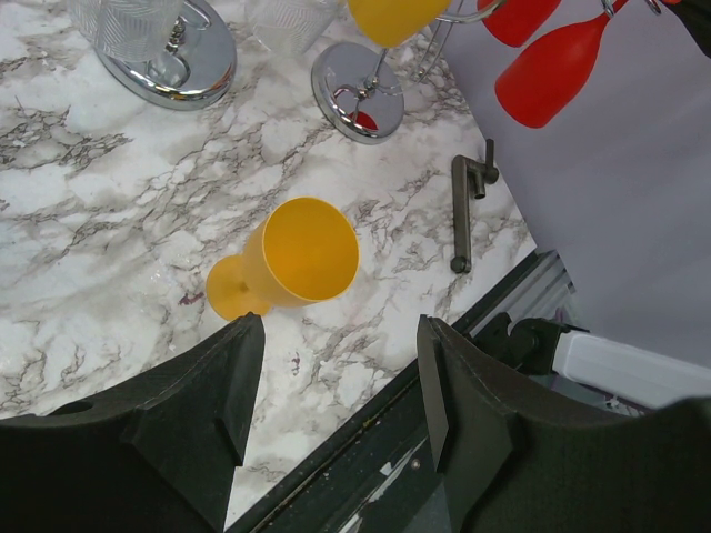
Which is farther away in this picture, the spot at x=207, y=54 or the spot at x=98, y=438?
spot at x=207, y=54
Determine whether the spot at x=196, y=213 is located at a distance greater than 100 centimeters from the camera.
Nope.
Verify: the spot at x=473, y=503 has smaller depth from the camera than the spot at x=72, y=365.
Yep.
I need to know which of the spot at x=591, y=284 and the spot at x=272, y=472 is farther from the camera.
spot at x=591, y=284
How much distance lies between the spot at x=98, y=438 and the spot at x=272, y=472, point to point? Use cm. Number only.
43
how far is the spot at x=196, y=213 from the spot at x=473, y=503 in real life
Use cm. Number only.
43
